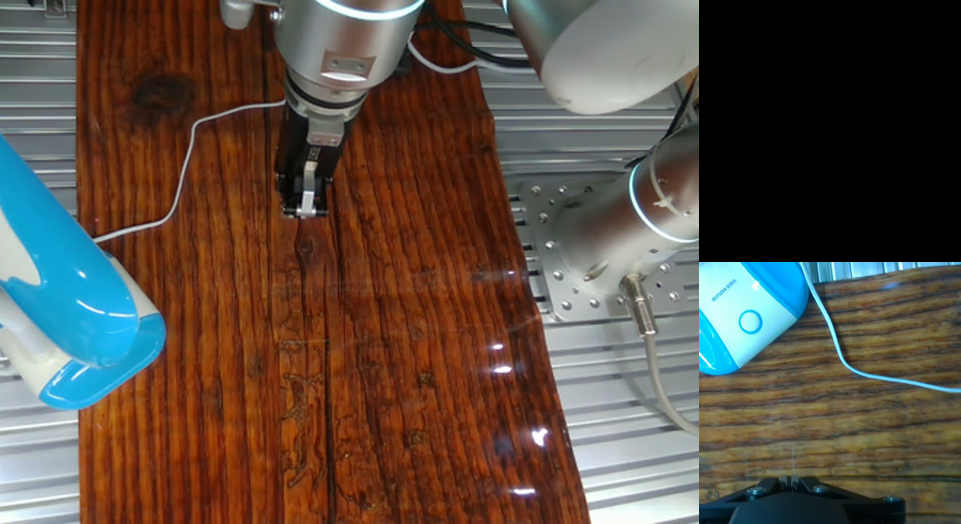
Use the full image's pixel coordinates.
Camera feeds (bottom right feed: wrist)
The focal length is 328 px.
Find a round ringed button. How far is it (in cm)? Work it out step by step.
Pixel: (750, 321)
Opposite edges: (742, 313), (759, 330)
Size in pixels = √((759 - 742)² + (330 - 313)²) = 24 px
Actual size ≈ 2.7 cm
Depth = focal length · actual size / size in pixels = 328 · 2.7 / 24 = 36.9 cm
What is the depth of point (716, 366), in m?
0.380
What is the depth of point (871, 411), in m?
0.390
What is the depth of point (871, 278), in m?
0.393
